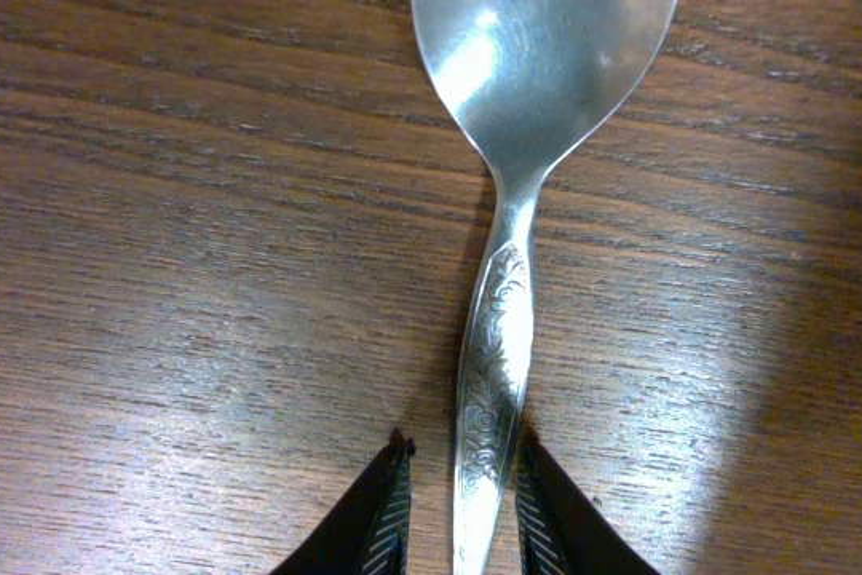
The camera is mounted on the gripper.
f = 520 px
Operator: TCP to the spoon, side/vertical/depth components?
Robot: Right: 0.9 centimeters, then up: 6.9 centimeters, then back: 0.2 centimeters.
